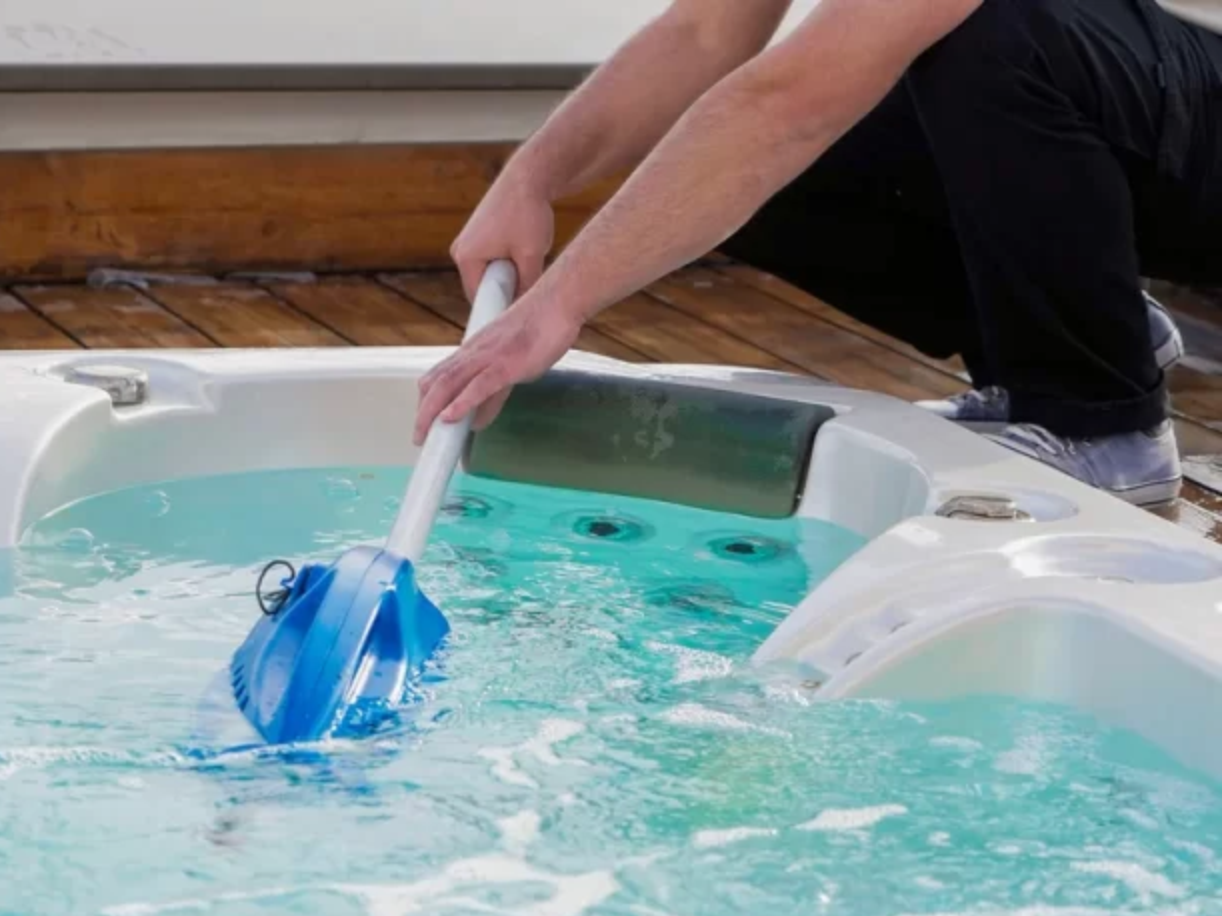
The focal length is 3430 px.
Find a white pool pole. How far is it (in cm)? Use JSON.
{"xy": [449, 433], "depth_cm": 365.3}
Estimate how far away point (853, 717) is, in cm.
343.6
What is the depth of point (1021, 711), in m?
3.474
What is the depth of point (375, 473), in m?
4.166
